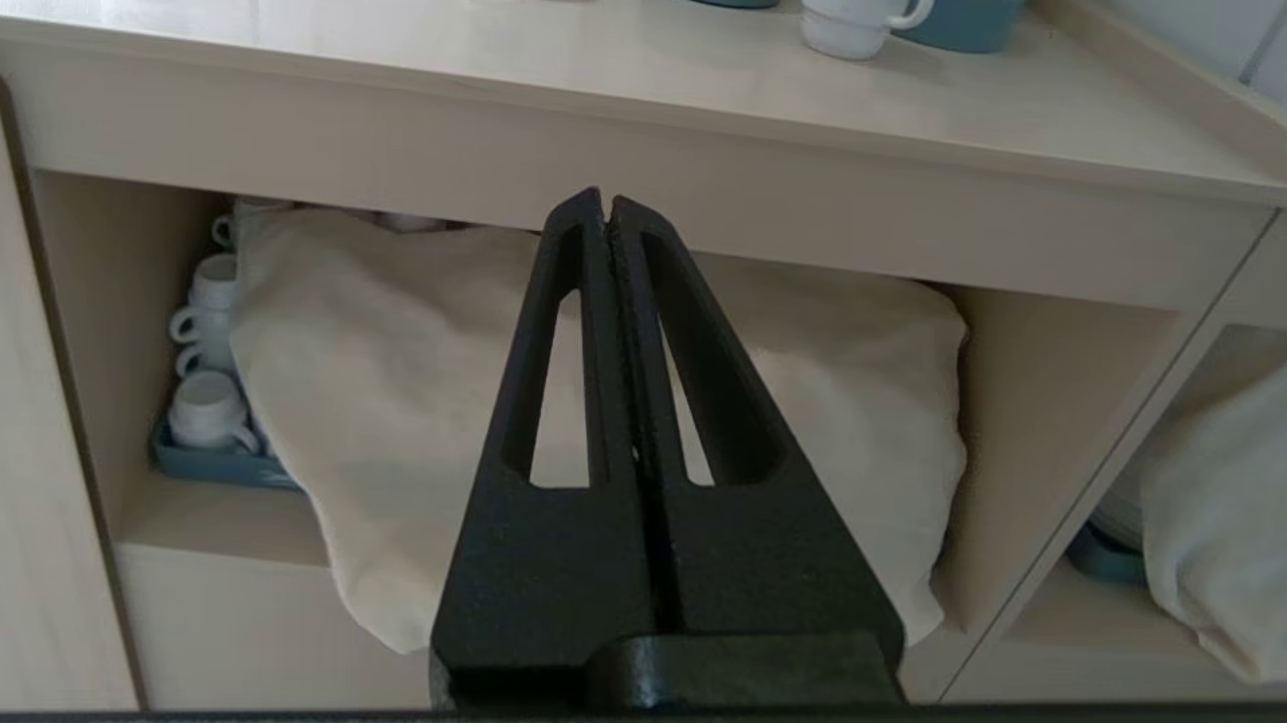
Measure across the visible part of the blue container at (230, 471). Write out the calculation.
Real size ≈ 12.5 cm
Edges: (153, 441), (274, 488)
Size in the image = √((274 − 153)² + (488 − 441)²) = 130 px
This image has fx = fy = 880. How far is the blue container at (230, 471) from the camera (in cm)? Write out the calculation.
Distance from the camera = focal length × real size / size in the image = 880 × 12.5 / 130 = 84.6 cm
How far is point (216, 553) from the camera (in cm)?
79.8
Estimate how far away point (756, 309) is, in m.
0.82
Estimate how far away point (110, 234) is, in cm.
70.8
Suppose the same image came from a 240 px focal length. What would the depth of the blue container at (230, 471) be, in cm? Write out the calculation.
Distance from the camera = focal length × real size / size in the image = 240 × 12.5 / 130 = 23.1 cm
